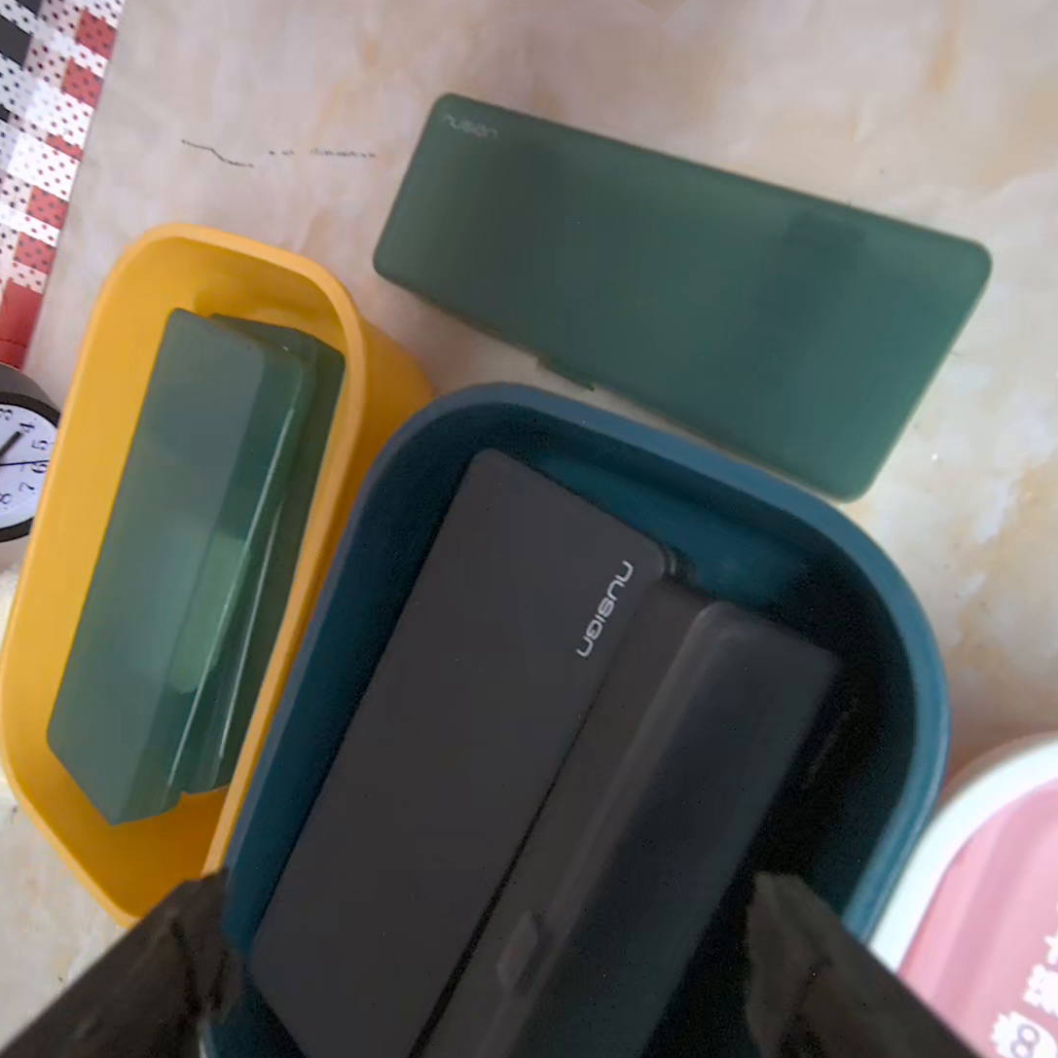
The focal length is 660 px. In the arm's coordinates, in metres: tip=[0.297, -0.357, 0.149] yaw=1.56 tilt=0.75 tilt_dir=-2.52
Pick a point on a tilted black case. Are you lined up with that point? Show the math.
Tilted black case: pixel (648, 827)
Where the gripper would land if lowered vertically: (629, 796)
Error right in the picture ≈ 0.004 m
Error up in the picture ≈ -0.007 m
Picture right, in the arm's axes = (cos(yaw), sin(yaw)) = (cos(1.56), sin(1.56)) = (0.011, 1.000)
Picture up, in the arm's axes = (-sin(yaw), cos(yaw)) = (-1.000, 0.011)
Move = error right · picture right + error up · picture up = 0.004 · (0.011, 1.000) + (-0.007) · (-1.000, 0.011) = (0.007, 0.004) m
Target = tip + move = (0.297, -0.357) + (0.007, 0.004) = (0.304, -0.353) m
Distance to move = √(0.007² + 0.004²) = 0.008 m
Lined up (within 0.02 m)? 0.008 < 0.02, so yes
